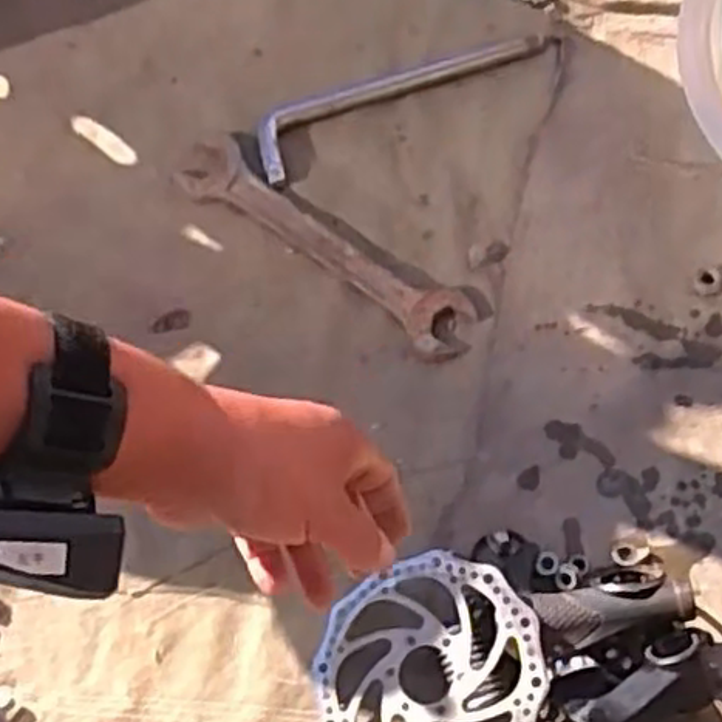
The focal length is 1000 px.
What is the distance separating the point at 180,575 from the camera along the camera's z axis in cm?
68.7

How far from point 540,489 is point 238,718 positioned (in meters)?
0.25

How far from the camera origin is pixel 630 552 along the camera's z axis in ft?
2.14

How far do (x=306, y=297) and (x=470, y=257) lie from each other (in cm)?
12.7

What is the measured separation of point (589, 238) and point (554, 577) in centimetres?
27.0

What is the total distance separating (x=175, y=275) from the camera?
31.40 inches

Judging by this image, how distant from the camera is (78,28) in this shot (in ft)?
3.00

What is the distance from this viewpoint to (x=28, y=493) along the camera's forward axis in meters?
0.39

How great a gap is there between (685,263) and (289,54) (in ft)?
1.23

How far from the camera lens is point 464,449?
0.71 m

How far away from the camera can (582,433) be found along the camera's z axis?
700mm

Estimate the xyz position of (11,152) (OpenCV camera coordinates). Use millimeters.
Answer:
(-274, -162, 866)

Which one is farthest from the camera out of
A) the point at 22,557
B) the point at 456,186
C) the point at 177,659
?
the point at 456,186

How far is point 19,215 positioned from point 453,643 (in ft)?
1.58

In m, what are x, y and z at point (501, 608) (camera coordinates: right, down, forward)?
(0.088, 0.155, 0.609)

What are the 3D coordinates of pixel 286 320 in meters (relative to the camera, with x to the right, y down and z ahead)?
(-0.054, -0.028, 0.776)

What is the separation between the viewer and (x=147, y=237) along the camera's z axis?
2.649ft

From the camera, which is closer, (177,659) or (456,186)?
(177,659)

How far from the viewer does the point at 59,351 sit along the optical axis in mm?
393

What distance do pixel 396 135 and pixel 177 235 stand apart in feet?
0.62

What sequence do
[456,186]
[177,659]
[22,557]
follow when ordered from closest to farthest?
[22,557] → [177,659] → [456,186]
